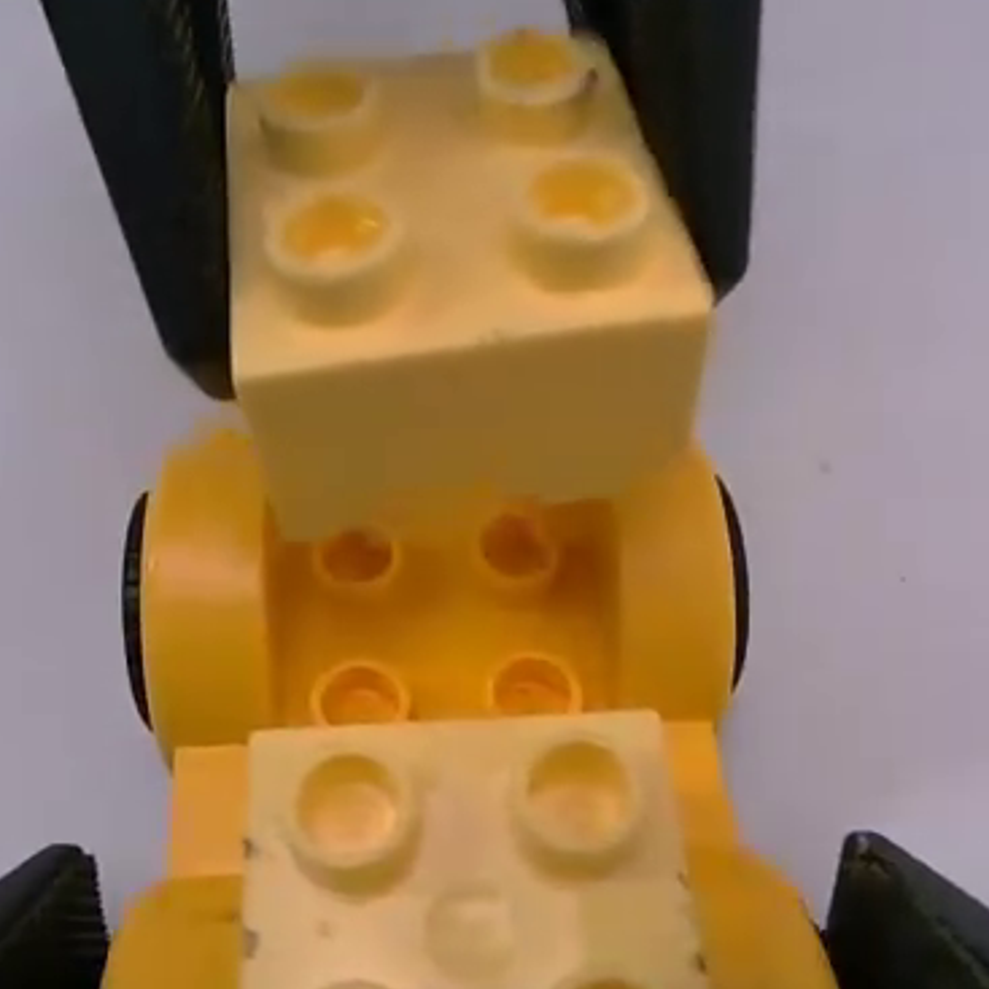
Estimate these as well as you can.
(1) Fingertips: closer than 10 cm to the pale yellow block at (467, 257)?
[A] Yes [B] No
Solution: A
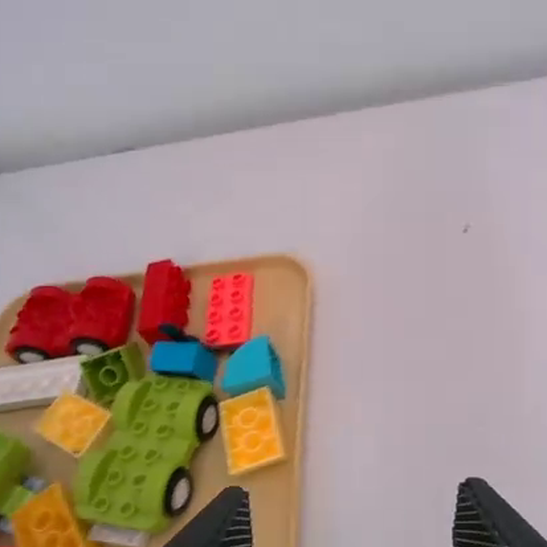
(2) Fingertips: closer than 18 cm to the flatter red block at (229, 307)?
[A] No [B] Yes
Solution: A
